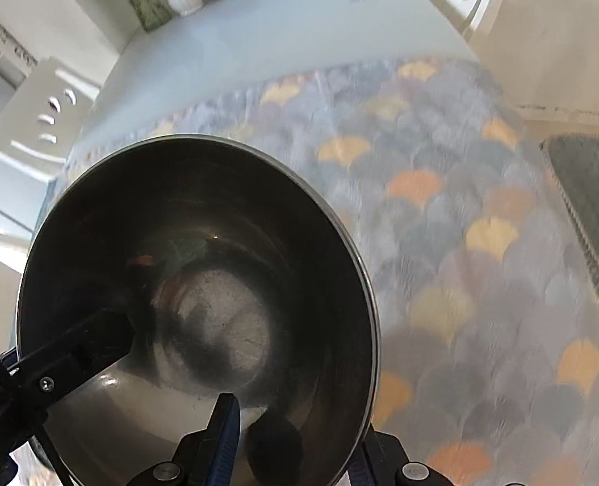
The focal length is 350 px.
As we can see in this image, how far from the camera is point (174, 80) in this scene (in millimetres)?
598

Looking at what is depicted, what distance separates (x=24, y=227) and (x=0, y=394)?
1307mm

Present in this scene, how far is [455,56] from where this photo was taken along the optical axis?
0.440 meters

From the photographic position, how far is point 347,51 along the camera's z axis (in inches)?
19.58

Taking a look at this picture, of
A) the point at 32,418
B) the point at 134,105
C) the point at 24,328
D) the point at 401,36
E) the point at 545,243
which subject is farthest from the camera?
the point at 134,105

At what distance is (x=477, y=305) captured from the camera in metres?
0.270

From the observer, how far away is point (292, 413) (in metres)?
0.116

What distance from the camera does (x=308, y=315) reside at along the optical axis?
12.4 centimetres

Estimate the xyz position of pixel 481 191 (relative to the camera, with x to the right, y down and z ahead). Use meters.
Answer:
(0.183, -0.060, 0.321)

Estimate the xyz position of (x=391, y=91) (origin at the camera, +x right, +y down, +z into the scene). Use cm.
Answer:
(11.9, -20.3, 41.7)

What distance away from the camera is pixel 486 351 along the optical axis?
25.0cm

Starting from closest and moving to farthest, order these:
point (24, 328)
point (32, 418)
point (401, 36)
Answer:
point (32, 418)
point (24, 328)
point (401, 36)

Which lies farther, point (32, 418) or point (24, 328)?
point (24, 328)

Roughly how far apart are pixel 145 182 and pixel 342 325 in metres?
0.082

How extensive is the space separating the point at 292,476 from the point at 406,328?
0.672 ft

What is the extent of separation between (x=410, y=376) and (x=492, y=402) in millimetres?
75

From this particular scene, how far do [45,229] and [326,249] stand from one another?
0.098 metres

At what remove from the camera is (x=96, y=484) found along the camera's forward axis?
0.282ft

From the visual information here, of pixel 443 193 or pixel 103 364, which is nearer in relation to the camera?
pixel 103 364

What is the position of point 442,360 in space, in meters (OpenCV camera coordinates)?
(0.118, 0.091, 0.257)

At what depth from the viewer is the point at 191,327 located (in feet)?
0.463

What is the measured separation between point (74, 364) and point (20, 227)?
1.281 meters

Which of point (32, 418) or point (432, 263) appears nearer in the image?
point (32, 418)
